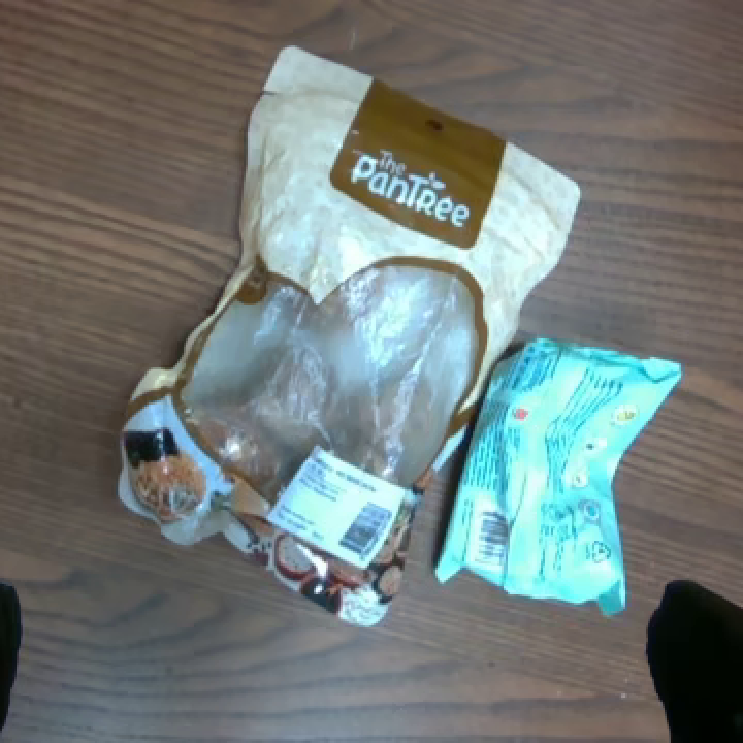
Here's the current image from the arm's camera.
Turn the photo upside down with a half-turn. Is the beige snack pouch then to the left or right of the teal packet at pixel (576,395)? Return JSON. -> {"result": "right"}
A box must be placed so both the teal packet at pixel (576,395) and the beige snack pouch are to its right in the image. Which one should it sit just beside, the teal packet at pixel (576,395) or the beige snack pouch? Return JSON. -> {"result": "the beige snack pouch"}
